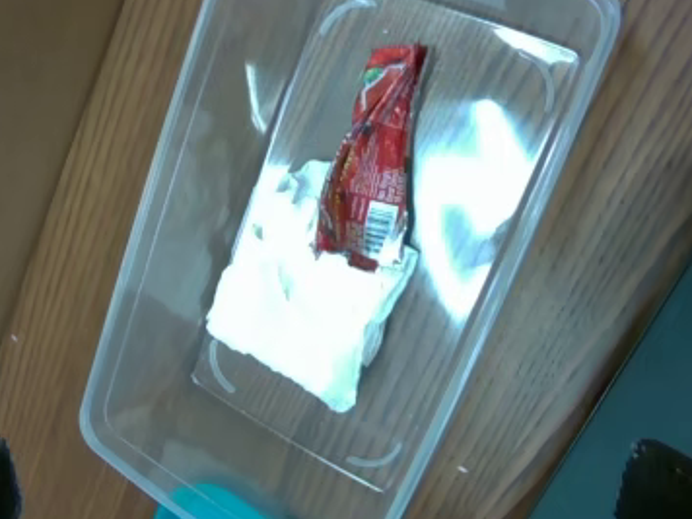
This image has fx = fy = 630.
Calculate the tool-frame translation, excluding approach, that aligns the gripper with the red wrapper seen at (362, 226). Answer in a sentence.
The gripper should go 0.025 m right and 0.069 m down.
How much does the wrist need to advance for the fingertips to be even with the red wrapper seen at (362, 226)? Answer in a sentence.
That'd be 0.255 m.
